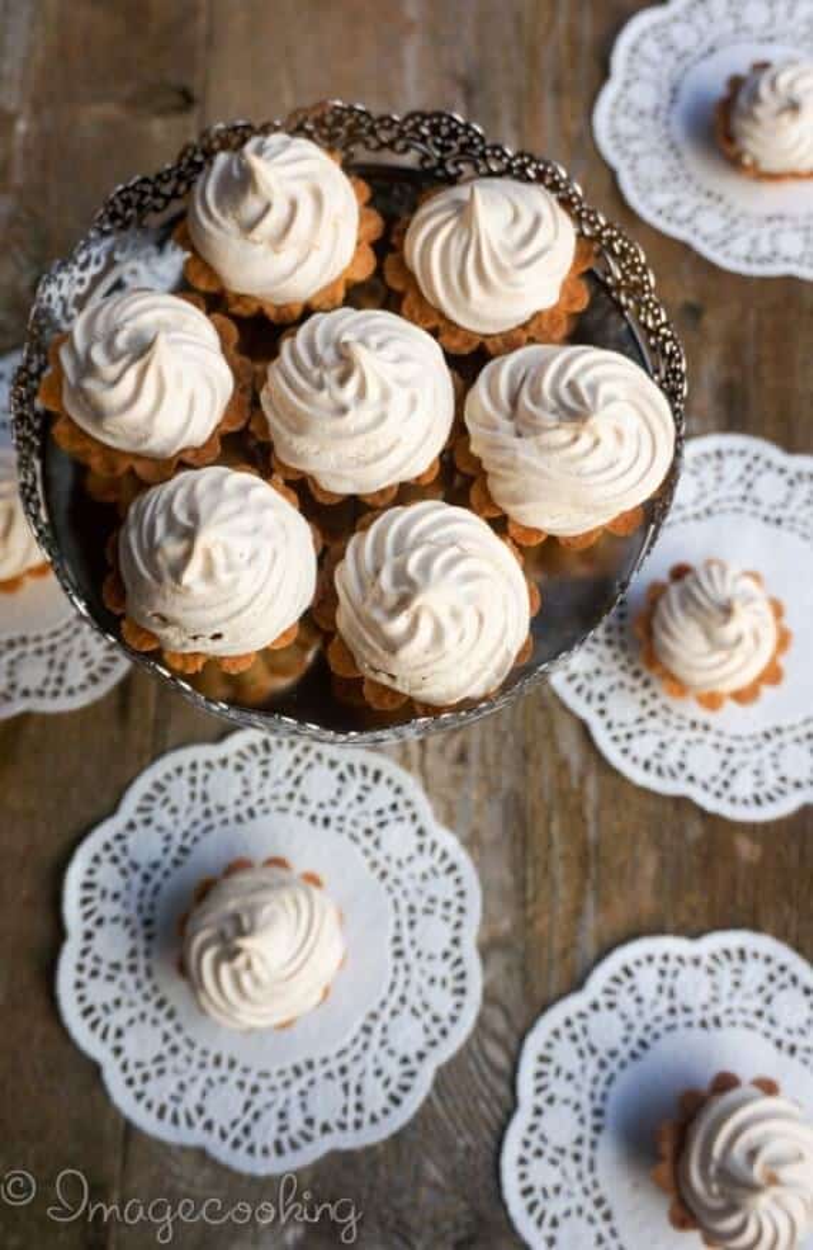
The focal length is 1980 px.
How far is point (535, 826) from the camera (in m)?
0.691
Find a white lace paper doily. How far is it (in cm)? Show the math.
Pixel: (365, 1000)
Endpoints: (220, 1159), (323, 748)
Span in pixels = √((323 − 220)² + (1159 − 748)²) = 424 px
True span ≈ 14.4 cm
Depth = focal length × true span / span in pixels = 1980 × 14.4 / 424 = 67.2 cm
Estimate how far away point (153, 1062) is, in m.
0.661
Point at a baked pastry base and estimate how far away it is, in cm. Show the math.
Pixel: (345, 658)
Endpoints: (325, 649), (528, 652)
Span in pixels = √((528 − 325)² + (652 − 649)²) = 203 px
True span ≈ 6.2 cm
Depth = focal length × true span / span in pixels = 1980 × 6.2 / 203 = 60.5 cm
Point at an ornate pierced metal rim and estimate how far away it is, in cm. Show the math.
Pixel: (354, 141)
Endpoints: (23, 484), (605, 221)
Span in pixels = √((605 − 23)² + (484 − 221)²) = 639 px
True span ≈ 21.1 cm
Depth = focal length × true span / span in pixels = 1980 × 21.1 / 639 = 65.4 cm
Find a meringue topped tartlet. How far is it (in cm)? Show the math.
Pixel: (211, 570)
Endpoints: (120, 614), (307, 522)
Span in pixels = √((307 − 120)² + (614 − 522)²) = 208 px
True span ≈ 6.2 cm
Depth = focal length × true span / span in pixels = 1980 × 6.2 / 208 = 59.0 cm
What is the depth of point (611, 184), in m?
0.777
